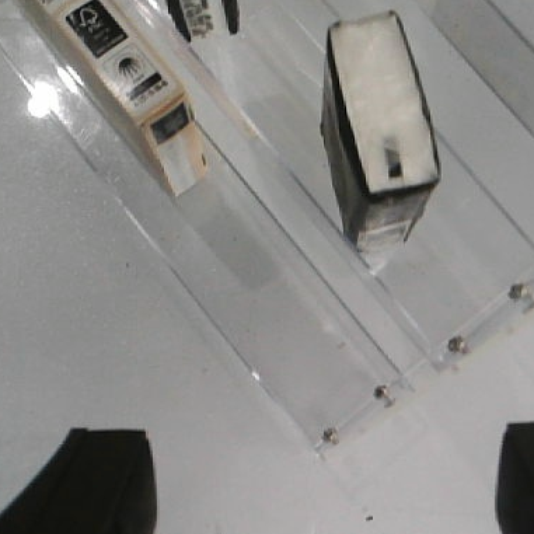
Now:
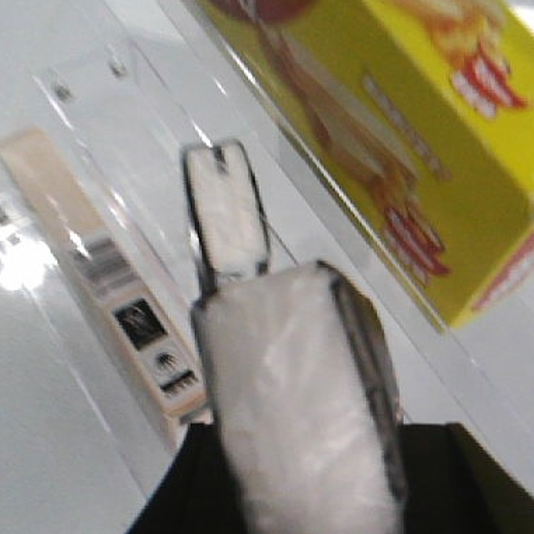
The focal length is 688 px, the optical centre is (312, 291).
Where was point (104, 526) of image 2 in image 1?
[110, 270]
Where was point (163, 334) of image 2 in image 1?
[122, 36]
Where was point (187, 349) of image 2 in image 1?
[151, 51]
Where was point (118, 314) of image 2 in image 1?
[72, 20]
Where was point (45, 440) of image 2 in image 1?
[37, 192]
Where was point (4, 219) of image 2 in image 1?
out of view
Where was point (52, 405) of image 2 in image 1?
[39, 157]
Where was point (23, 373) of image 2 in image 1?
[3, 126]
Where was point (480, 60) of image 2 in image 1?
out of view
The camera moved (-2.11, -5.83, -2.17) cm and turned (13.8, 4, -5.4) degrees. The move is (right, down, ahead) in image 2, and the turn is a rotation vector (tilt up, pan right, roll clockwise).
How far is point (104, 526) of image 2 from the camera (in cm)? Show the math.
Match in image 1: (110, 270)
Lens distortion: small
Corrected for the turn = (110, 270) rotated by (-13.8, -4, 5.4) degrees = (47, 417)
Disparity in y = 417 − 526 = -109 px
Pixels from centre = 417 − 291 = 126 px
Depth = (focal length × move down − pixels from centre × move ahead) / disparity = (688 × (-5.83) − 126 × (-2.17)) / (-109) = (-4011.04 − (-273.42)) / (-109) = -3737.62 / (-109) = 34.3 cm
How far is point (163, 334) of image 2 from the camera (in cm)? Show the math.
Match in image 1: (122, 36)
Lens distortion: small
Corrected for the turn = (122, 36) rotated by (-13.8, -4, 5.4) degrees = (99, 191)
Disparity in y = 191 − 334 = -143 px
Pixels from centre = 191 − 291 = -100 px
Depth = (focal length × move down − pixels from centre × move ahead) / disparity = (688 × (-5.83) − (-100) × (-2.17)) / (-143) = (-4011.04 − 217) / (-143) = -4228.04 / (-143) = 29.6 cm
